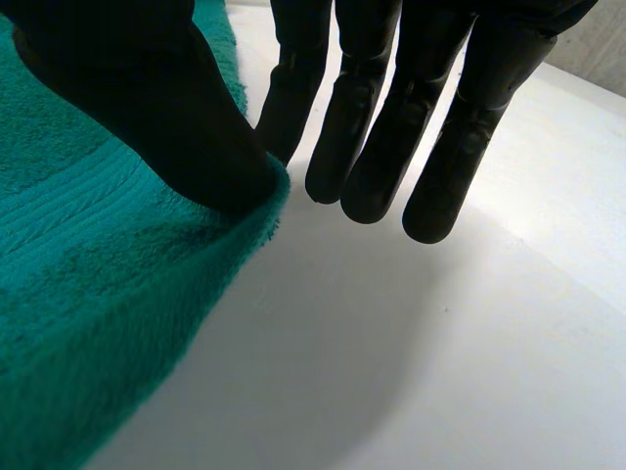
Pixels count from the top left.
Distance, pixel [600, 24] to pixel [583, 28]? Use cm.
2.0 centimeters.
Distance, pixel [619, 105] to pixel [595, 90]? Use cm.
4.4 centimeters.
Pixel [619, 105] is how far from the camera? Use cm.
53.8 centimeters.
